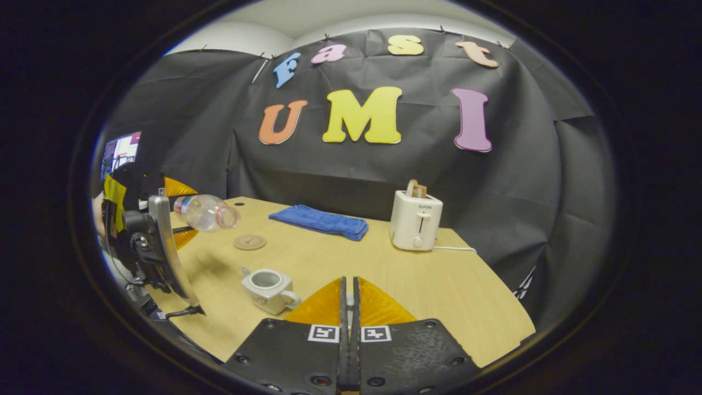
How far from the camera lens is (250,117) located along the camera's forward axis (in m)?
0.865

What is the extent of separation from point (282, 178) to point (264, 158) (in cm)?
19.2

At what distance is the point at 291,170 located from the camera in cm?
80.7

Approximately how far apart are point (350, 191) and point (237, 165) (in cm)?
80.2

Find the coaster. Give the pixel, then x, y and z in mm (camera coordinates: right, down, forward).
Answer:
(249, 242), at (-284, 124, 408)

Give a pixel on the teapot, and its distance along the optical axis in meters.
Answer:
(270, 288), 0.185 meters

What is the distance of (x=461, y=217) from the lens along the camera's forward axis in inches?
23.69

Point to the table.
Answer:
[439,274]

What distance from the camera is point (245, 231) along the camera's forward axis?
18.87 inches

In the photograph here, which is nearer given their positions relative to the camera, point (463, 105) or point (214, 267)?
point (214, 267)

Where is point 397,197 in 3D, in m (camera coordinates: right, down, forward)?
(0.145, -0.017, 0.555)

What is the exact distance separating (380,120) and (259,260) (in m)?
0.695

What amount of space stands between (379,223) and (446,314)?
524mm

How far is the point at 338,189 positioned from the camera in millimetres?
755

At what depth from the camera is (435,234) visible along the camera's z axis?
455 mm

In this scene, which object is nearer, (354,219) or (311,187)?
(354,219)

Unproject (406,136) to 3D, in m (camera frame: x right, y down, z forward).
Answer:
(0.207, -0.288, 0.613)

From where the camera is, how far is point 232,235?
1.429ft

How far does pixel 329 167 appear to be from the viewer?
2.463ft

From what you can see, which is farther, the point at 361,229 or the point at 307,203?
the point at 307,203
